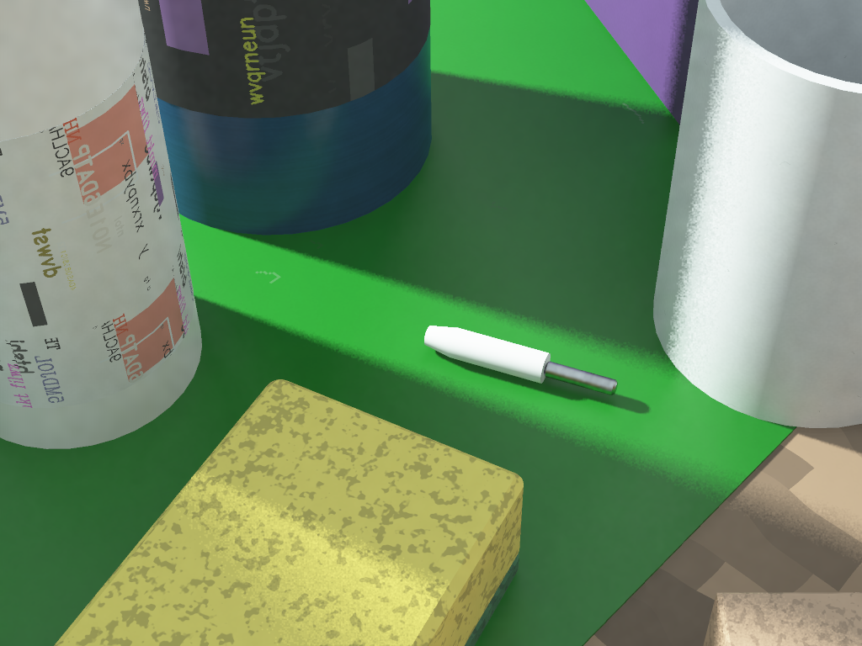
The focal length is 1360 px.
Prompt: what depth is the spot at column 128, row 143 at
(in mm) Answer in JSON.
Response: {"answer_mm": 279}

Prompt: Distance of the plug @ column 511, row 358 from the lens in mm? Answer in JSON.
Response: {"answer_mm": 332}

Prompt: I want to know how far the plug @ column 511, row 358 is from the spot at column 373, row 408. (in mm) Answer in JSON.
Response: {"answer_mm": 36}

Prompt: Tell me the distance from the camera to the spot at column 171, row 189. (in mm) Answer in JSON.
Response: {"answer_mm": 307}

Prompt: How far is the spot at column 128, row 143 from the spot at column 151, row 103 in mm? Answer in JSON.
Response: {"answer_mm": 12}

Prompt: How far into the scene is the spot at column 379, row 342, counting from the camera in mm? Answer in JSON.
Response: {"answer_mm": 346}

